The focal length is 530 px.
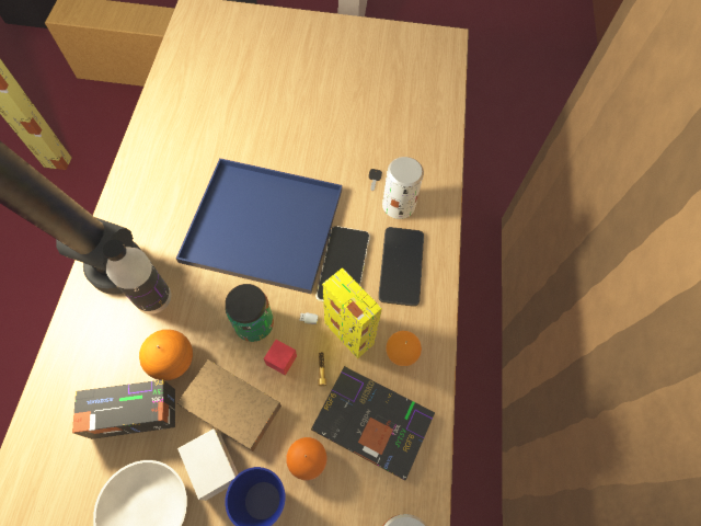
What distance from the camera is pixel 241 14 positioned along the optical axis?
1.291 metres

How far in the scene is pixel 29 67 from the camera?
2.319 metres

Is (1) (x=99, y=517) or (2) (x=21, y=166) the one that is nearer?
(2) (x=21, y=166)

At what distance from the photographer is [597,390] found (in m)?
1.078

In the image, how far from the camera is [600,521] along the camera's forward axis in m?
0.999

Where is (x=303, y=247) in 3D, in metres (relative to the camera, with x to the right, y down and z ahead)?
(-0.089, -0.030, 1.014)

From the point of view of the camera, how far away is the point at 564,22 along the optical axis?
255.0cm

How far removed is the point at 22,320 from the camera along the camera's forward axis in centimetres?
181.9

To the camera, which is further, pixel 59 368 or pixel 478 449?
pixel 478 449

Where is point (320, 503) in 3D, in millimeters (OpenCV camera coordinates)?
(-47, 374, 822)

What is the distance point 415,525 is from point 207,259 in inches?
22.86

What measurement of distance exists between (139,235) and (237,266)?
203 millimetres

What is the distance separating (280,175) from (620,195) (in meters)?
0.701

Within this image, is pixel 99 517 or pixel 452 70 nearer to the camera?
pixel 99 517

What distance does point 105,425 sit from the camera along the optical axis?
2.614 feet

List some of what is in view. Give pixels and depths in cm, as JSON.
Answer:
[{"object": "box", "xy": [124, 409], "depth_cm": 80.8}, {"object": "jar", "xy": [249, 312], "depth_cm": 84.4}, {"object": "bottle", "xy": [136, 277], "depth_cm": 83.0}]

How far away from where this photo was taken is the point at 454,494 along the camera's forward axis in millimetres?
1614

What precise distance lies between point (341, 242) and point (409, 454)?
40.1 cm
